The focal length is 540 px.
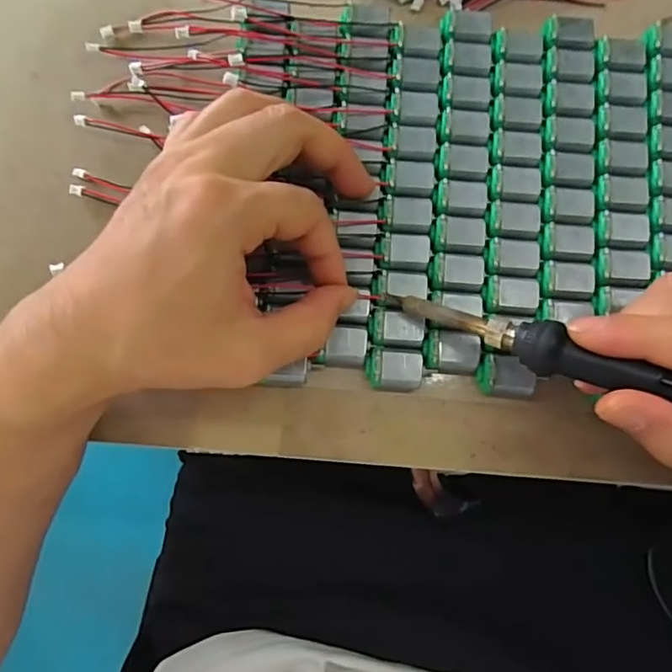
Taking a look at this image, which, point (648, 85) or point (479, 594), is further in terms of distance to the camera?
point (479, 594)

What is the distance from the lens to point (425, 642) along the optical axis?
40.3 centimetres

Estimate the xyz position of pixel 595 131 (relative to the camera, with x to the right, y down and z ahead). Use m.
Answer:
(0.134, -0.105, 0.278)

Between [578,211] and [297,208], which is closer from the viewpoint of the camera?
[297,208]

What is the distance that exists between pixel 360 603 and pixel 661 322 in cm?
32.8

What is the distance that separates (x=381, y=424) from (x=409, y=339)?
1.77 inches

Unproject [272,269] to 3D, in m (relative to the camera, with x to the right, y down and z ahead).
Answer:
(-0.031, -0.032, 0.264)

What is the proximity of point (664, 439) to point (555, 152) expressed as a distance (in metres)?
0.154

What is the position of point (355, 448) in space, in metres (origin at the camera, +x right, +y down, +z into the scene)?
(0.010, 0.056, 0.267)

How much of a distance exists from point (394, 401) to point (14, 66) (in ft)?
0.901

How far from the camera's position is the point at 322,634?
404 mm

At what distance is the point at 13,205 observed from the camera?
282mm

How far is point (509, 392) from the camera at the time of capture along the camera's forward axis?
25.8 centimetres

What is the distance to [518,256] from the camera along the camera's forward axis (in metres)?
0.267

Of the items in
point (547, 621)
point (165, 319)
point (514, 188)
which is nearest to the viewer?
point (165, 319)

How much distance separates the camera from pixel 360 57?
0.285m

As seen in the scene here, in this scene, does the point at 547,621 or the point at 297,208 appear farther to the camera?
the point at 547,621

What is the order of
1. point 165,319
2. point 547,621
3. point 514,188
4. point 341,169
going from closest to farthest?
point 165,319 → point 341,169 → point 514,188 → point 547,621

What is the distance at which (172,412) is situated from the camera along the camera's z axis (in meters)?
0.270

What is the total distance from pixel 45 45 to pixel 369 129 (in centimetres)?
18.8

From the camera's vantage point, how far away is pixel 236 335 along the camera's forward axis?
203mm

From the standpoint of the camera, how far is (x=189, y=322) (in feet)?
0.647

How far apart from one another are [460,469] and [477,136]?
0.169m
